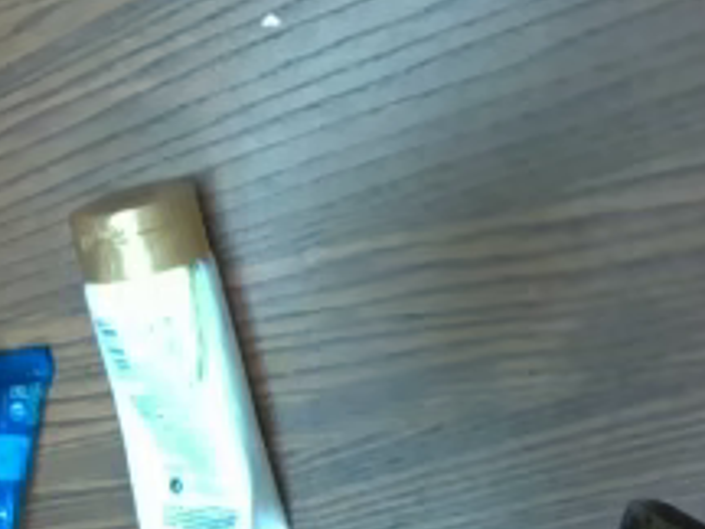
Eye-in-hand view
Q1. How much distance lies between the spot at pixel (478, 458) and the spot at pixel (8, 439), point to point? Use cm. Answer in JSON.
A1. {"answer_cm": 18.1}

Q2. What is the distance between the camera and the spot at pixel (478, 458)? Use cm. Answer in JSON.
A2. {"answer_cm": 41.8}

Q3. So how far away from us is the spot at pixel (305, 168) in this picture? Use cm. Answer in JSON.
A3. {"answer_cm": 40.5}

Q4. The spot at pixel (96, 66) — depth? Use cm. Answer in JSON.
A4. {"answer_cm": 40.4}

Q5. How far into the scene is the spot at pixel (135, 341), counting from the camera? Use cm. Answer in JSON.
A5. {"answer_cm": 37.5}

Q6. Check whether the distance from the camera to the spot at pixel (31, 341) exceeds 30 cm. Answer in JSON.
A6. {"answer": true}

